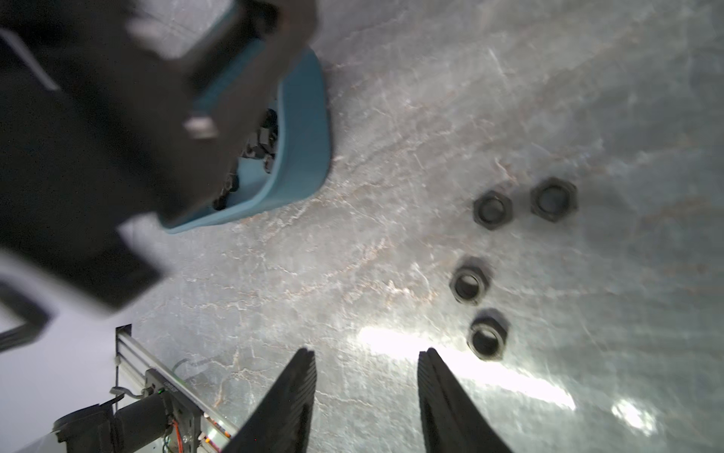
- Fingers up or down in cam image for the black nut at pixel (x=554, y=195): up
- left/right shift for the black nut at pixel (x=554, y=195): right: 10.3 centimetres
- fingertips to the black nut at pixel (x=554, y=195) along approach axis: 6.7 centimetres
